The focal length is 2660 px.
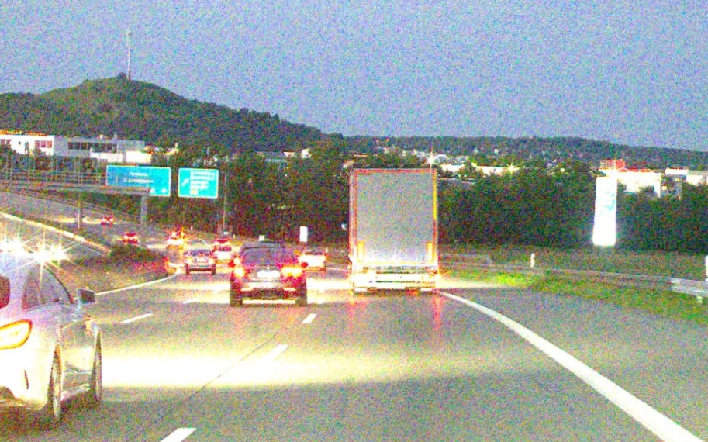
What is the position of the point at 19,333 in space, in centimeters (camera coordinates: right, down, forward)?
(-239, 80, 1916)

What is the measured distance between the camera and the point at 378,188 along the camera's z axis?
3052 inches

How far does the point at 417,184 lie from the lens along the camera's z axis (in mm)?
78020

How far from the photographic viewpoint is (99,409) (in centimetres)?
2303

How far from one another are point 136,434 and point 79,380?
115 cm

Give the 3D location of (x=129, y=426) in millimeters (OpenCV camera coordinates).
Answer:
(-1824, 1654, 21610)

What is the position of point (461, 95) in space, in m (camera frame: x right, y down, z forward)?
(3.17, -3.65, 77.95)

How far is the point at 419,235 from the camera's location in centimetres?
7801

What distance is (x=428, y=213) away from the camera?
256 feet

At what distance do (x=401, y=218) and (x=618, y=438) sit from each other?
57.7 m

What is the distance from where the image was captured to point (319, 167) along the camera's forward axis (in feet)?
256

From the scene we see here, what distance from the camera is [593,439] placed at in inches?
788

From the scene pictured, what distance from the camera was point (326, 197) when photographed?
256ft

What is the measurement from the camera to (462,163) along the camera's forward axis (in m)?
77.7
